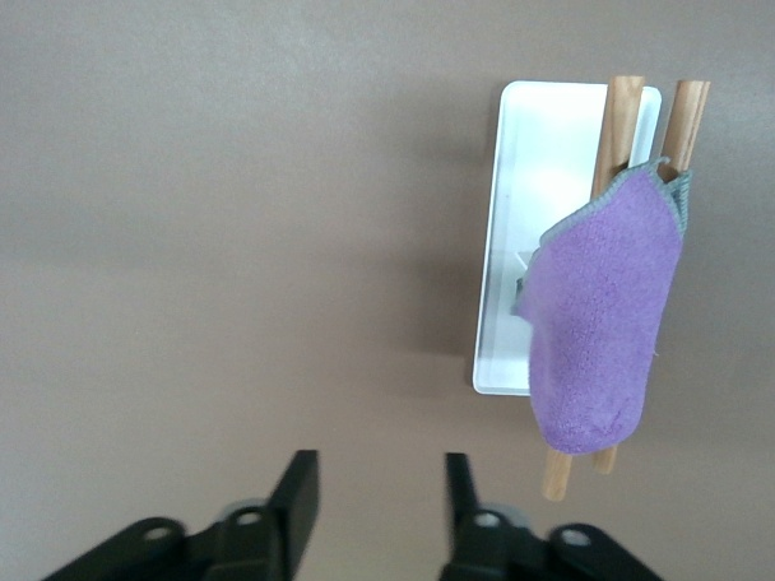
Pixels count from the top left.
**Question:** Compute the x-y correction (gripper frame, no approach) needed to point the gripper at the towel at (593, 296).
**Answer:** Right by 101mm / up by 62mm.

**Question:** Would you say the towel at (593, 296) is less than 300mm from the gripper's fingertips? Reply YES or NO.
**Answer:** YES.

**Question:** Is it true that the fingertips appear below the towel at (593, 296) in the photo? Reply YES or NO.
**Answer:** YES.

